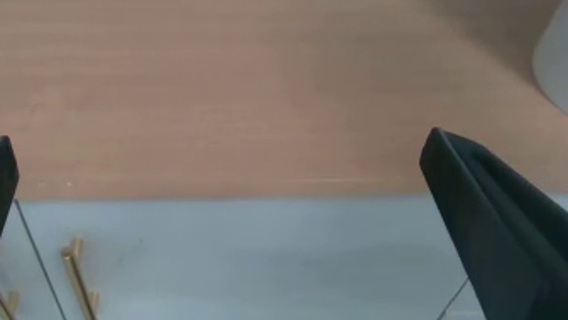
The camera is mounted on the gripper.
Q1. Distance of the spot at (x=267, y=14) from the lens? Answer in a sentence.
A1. The camera is 544 millimetres from the spot at (x=267, y=14).

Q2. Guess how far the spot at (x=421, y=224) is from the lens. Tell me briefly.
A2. About 468 millimetres from the camera.

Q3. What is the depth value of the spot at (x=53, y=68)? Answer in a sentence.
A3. It's roughly 454 millimetres from the lens.

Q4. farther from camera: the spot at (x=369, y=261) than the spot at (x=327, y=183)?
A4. Yes.

